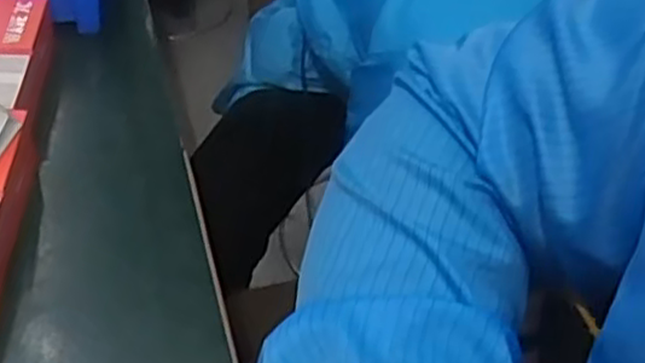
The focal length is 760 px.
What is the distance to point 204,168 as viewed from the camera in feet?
3.426

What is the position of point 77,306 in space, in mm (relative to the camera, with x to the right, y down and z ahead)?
(-169, 87, 517)

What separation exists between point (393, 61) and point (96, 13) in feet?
1.003

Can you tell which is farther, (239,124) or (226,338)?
(239,124)

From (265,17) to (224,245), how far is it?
0.333 m

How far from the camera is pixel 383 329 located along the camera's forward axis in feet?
0.961

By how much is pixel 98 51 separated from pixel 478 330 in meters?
0.570

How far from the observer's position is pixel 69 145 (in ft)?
2.070

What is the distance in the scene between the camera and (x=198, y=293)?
1.780 ft

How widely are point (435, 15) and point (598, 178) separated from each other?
1.986 ft

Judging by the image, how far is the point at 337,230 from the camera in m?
0.341

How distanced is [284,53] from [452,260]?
0.751 metres

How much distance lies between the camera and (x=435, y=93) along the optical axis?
0.357 meters

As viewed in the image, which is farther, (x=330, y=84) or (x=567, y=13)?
(x=330, y=84)

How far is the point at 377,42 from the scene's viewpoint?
34.35 inches

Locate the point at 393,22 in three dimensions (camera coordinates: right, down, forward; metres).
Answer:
(0.078, -0.178, 0.860)

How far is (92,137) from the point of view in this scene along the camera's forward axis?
64.6 cm

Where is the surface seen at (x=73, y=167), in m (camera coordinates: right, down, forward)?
(-0.208, -0.011, 0.619)

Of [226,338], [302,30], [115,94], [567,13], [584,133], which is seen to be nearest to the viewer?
[584,133]

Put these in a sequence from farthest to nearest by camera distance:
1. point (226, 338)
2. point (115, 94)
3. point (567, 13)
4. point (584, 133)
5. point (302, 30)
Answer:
point (302, 30) → point (115, 94) → point (226, 338) → point (567, 13) → point (584, 133)

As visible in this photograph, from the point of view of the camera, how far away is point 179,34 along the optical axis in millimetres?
2332

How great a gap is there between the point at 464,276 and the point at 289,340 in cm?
7.7
